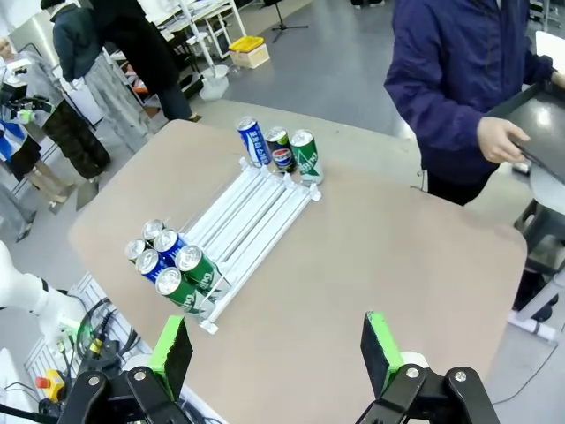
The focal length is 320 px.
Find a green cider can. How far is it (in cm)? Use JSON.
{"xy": [173, 286], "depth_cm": 51.1}
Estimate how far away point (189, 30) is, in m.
3.020
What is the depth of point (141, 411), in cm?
8.9
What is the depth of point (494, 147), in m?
0.475
